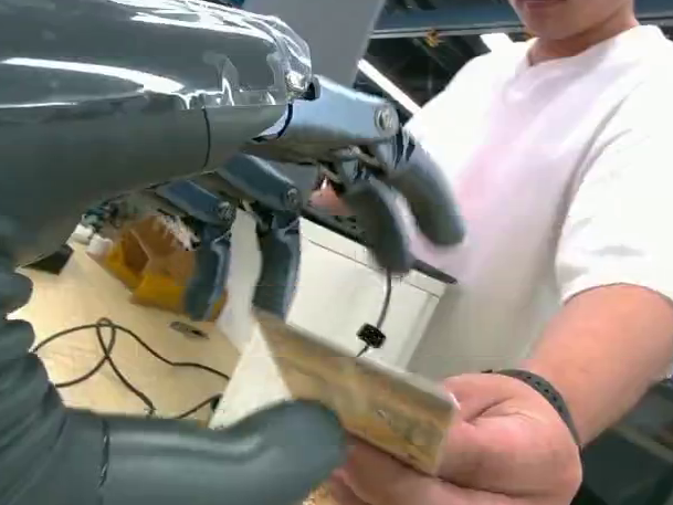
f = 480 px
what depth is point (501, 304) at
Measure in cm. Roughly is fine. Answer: 57 centimetres
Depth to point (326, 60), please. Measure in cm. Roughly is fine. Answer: 46 centimetres
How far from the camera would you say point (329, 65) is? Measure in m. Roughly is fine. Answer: 0.46 metres
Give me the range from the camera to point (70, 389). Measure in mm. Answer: 463 millimetres
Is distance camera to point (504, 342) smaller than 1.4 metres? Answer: yes
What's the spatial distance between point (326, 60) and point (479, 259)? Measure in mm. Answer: 296 millimetres
